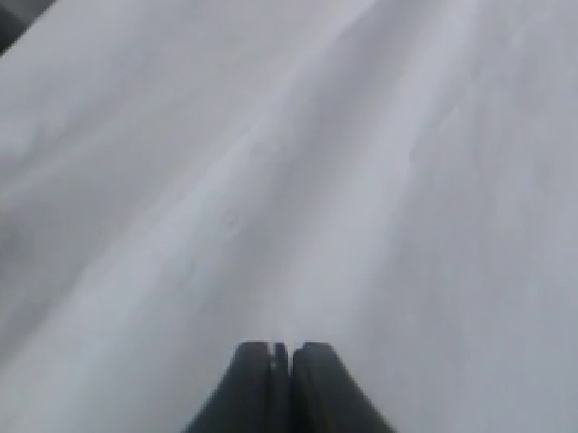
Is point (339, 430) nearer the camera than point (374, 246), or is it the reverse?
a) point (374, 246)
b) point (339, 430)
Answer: b
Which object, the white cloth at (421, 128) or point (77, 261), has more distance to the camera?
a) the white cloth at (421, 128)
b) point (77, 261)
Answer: a
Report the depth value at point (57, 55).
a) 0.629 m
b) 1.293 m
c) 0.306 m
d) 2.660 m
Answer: a
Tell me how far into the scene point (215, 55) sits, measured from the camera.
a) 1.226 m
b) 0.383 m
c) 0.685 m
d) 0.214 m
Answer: c
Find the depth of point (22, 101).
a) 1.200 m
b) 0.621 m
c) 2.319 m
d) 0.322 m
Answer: b
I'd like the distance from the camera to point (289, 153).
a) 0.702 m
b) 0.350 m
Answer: a
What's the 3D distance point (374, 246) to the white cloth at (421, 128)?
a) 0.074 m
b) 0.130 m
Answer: b
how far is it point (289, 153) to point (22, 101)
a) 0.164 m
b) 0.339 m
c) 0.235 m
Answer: c
